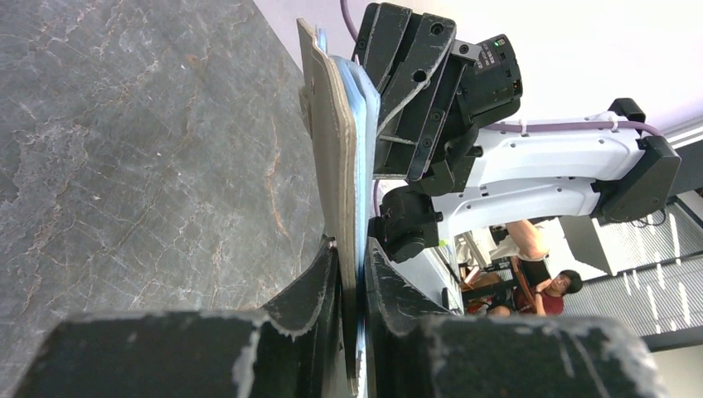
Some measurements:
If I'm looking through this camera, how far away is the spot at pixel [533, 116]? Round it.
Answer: approx. 28 in
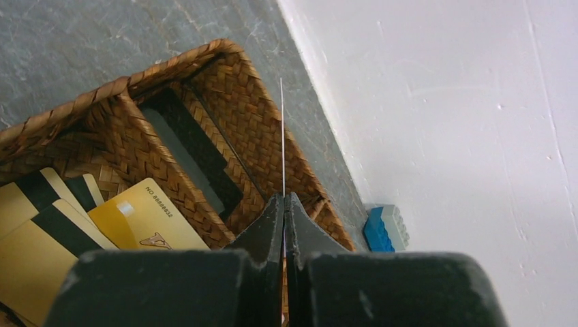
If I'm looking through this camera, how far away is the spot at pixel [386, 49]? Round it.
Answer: approx. 14 in
